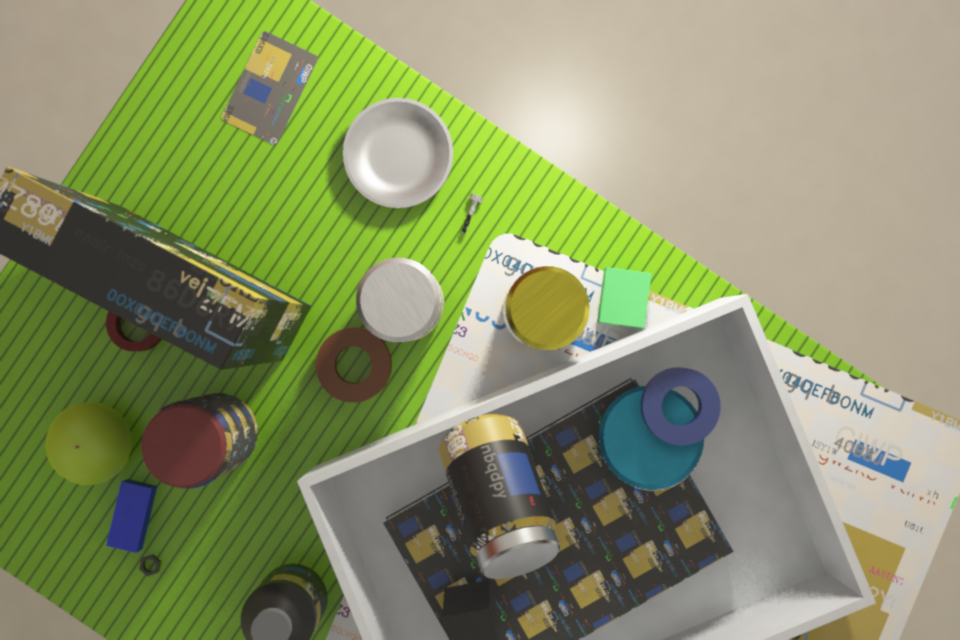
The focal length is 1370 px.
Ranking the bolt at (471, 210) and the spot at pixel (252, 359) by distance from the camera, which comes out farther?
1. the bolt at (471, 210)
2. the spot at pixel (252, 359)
1
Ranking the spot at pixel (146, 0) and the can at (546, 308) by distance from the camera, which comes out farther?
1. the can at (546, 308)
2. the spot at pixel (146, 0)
2
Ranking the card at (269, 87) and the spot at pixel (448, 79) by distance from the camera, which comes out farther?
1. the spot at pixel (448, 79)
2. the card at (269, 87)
1
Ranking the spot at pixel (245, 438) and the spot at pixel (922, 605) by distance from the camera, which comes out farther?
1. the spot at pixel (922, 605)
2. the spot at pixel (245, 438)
1
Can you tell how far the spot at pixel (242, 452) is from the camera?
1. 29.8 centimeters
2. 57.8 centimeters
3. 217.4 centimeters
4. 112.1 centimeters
4
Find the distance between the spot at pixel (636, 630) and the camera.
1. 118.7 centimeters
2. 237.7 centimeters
1
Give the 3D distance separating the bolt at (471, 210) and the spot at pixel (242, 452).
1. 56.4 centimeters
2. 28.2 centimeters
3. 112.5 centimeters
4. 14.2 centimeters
2
